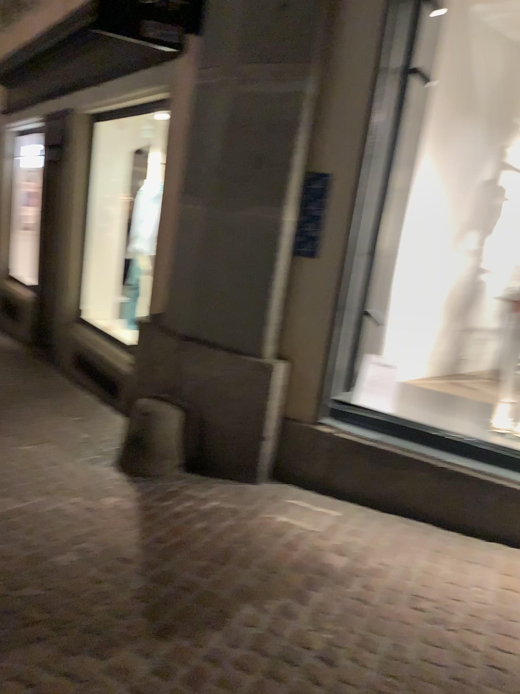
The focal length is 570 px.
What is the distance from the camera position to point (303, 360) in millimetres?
3242

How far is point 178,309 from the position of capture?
343cm

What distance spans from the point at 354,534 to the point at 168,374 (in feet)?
4.85

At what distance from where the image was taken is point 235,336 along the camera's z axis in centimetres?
331

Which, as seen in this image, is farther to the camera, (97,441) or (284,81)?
(97,441)

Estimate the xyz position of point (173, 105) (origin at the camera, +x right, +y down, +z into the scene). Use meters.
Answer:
(-0.51, -1.38, 3.39)

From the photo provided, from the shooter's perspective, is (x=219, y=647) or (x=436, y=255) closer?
(x=219, y=647)

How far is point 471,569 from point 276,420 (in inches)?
49.4

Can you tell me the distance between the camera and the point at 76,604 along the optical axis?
82.1 inches

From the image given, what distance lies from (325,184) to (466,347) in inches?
83.8

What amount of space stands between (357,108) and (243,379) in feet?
5.24

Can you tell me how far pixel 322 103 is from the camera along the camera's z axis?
3016mm

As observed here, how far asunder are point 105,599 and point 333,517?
4.04ft

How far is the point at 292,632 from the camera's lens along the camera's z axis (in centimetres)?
203

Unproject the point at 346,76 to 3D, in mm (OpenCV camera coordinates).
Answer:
(454, -1365, 2979)

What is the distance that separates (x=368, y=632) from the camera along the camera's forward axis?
2.07 metres

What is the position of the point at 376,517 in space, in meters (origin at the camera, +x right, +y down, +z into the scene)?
(0.61, 0.93, 2.99)

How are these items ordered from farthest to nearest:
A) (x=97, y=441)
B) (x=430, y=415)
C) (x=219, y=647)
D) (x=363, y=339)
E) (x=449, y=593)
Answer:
(x=363, y=339) → (x=97, y=441) → (x=430, y=415) → (x=449, y=593) → (x=219, y=647)

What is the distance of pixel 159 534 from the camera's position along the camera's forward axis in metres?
2.61

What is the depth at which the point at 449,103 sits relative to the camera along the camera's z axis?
410cm

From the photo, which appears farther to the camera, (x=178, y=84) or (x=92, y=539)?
(x=178, y=84)

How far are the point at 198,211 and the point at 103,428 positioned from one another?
1633 millimetres

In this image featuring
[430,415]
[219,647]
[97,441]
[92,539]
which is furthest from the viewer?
[97,441]
